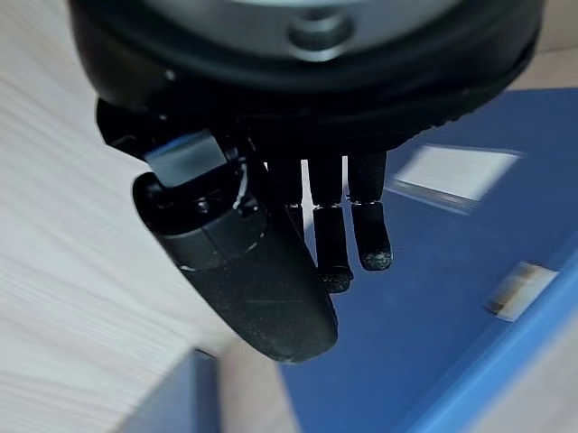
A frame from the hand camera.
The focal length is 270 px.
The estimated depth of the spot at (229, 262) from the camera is 6.1 cm.
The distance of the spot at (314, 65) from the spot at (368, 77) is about 1.0 cm.
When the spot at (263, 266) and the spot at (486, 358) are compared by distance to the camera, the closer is the spot at (263, 266).
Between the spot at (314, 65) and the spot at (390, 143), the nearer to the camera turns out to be the spot at (314, 65).
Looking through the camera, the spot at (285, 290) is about 6.9 cm away.
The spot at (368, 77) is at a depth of 4.8 cm.
